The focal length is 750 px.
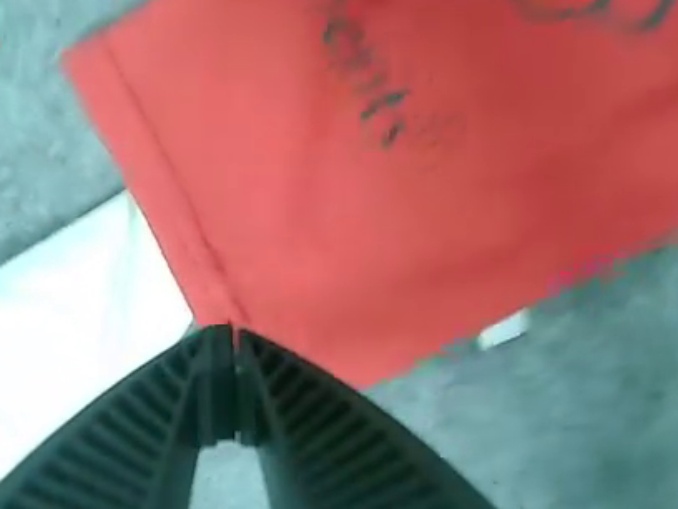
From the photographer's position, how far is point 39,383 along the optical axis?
25.2cm

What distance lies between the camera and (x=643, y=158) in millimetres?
241

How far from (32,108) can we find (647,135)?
0.203m

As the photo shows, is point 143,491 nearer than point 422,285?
Yes

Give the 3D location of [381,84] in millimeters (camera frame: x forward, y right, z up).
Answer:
(245, 14, 56)

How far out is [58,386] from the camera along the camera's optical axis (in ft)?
0.830

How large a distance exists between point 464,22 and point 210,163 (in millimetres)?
95

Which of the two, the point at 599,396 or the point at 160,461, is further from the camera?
the point at 599,396

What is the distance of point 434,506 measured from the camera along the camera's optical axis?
0.090 meters

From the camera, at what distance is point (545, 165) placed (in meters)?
0.244

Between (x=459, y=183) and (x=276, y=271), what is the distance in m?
0.068

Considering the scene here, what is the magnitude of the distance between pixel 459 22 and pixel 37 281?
0.543 feet

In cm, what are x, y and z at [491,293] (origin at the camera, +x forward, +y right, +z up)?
(25.3, 5.0, -1.3)

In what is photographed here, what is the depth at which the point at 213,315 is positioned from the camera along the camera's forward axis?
0.855 ft

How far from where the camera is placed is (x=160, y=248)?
0.839ft

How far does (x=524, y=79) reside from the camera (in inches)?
9.49

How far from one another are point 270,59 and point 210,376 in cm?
15.3

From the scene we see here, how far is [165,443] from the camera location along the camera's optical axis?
0.100 meters

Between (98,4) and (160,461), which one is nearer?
(160,461)

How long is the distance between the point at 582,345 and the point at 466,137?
0.079 m

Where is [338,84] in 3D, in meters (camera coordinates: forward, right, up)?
(0.245, 0.000, 0.056)
